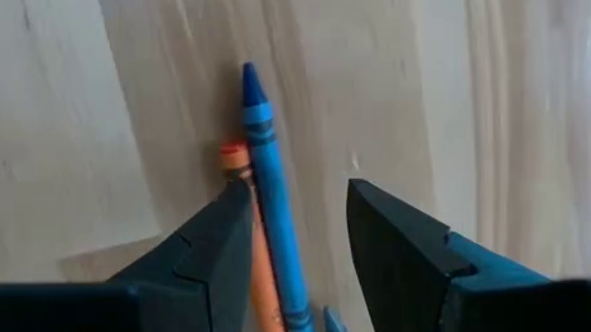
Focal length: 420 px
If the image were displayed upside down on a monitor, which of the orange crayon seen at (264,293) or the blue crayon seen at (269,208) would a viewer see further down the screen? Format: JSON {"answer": "the blue crayon"}
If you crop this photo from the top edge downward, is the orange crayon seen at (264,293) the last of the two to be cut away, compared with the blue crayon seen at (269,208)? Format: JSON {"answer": "yes"}
